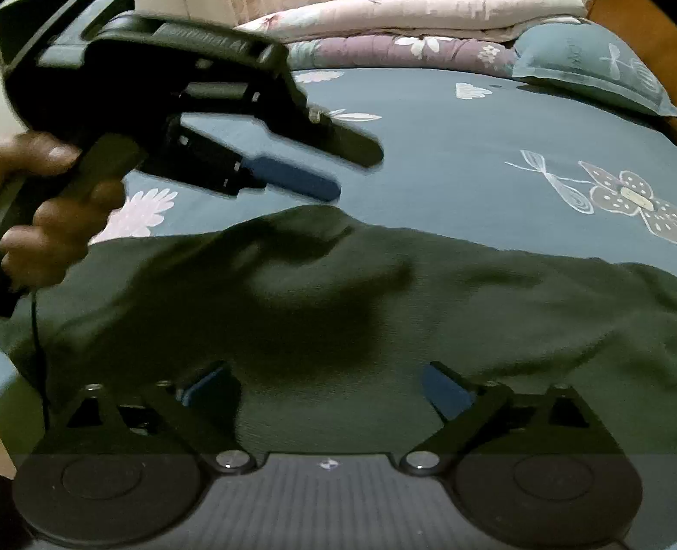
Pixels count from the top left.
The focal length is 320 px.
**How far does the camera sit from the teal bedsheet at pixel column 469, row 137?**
33.2 centimeters.

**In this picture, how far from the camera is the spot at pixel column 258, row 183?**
17.0 centimeters.

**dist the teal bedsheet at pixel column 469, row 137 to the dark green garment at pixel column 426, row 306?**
26.9 centimeters.

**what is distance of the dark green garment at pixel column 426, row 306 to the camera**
16.1 centimeters.

